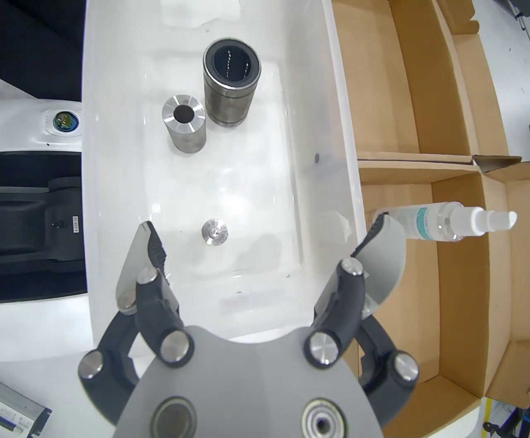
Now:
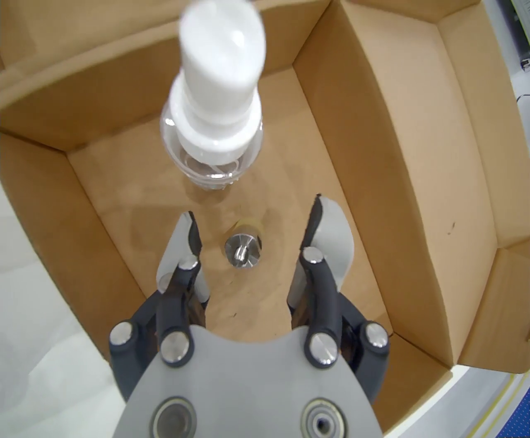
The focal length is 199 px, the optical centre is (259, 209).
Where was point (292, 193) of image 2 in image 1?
[412, 254]
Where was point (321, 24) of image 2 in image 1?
[464, 178]
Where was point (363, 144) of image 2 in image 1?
[465, 242]
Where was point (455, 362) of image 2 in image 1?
[484, 394]
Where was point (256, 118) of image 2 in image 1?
[482, 230]
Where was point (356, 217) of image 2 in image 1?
[440, 283]
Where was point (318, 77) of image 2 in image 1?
[448, 198]
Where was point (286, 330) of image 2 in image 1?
hidden
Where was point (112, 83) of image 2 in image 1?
[384, 174]
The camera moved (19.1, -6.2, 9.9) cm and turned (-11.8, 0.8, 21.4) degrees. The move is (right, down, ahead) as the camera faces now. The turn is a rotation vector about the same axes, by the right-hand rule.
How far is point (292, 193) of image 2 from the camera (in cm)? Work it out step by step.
Same point in image 1: (412, 254)
Lens distortion: too large to triangulate
Depth by eye ~ 18.3 cm
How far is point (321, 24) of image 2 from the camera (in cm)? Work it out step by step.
Same point in image 1: (464, 178)
Lens distortion: too large to triangulate
Depth by eye ~ 13.1 cm
